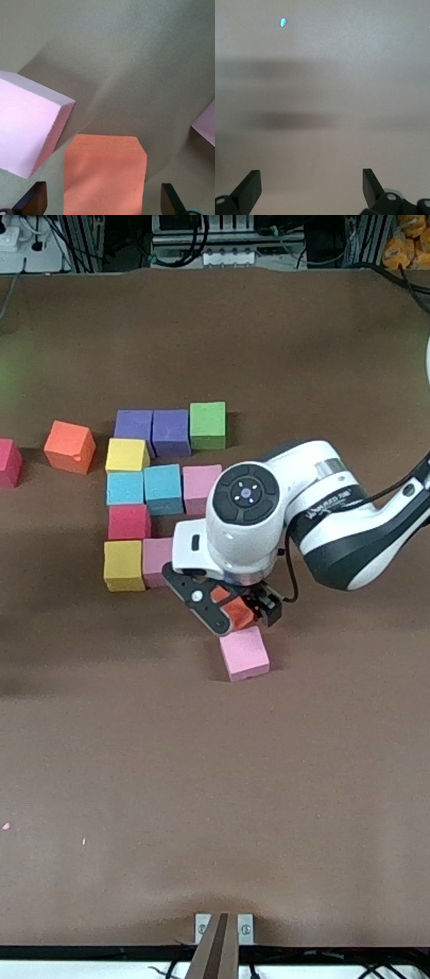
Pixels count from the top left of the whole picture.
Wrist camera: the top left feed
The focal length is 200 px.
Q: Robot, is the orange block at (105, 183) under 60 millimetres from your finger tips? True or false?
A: True
